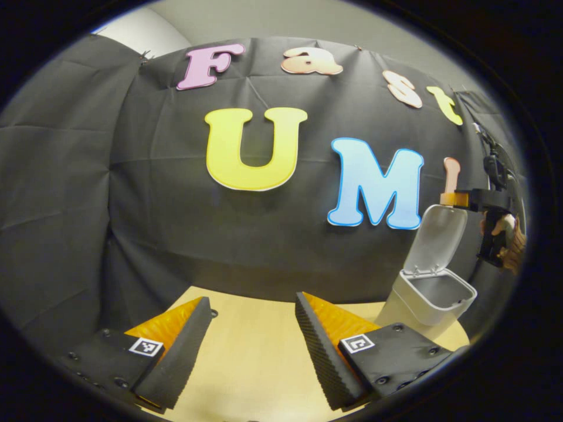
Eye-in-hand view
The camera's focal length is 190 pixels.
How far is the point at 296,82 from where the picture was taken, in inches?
Maybe 22.9 in.

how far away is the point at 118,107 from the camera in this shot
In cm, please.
Looks like 54.5 cm.

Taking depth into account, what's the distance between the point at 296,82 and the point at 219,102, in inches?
approx 12.6 in

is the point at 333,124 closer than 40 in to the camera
yes

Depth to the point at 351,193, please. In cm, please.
It's about 59.9 cm away.

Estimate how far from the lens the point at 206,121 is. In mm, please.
Somewhere near 597 mm.

